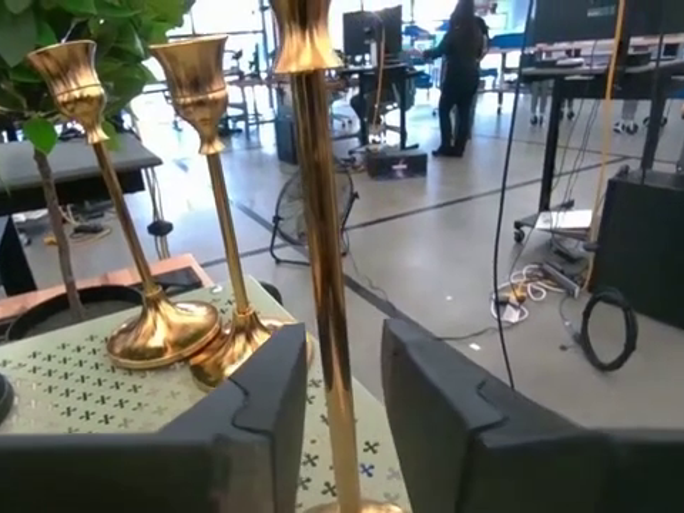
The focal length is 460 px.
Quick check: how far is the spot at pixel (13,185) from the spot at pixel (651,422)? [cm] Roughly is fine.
184

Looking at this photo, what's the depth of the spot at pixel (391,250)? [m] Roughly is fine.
2.85

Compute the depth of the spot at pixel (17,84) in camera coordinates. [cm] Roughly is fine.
27

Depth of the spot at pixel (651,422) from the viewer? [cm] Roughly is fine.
153

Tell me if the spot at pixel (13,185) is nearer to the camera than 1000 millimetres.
Yep

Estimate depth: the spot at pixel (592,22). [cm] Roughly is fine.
224

